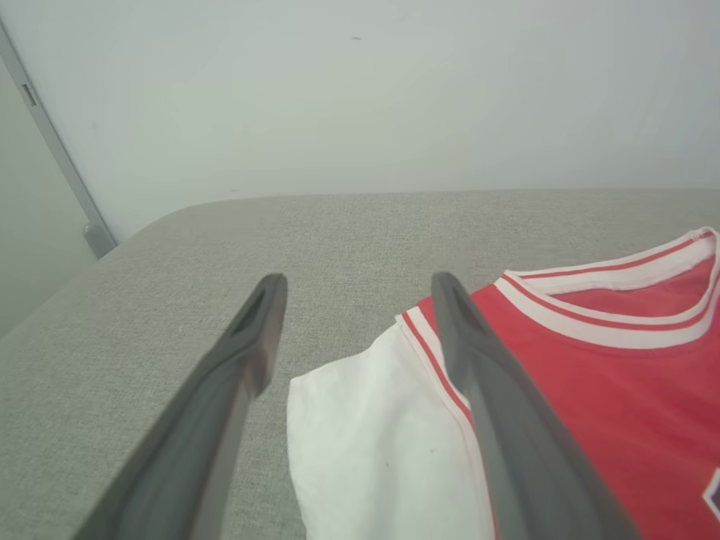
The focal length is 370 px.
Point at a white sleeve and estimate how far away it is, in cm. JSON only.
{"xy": [382, 475], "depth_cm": 17.1}
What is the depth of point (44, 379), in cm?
25.3
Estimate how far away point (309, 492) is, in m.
0.171
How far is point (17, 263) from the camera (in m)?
0.638
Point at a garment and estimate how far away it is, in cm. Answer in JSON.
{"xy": [679, 342], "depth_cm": 19.7}
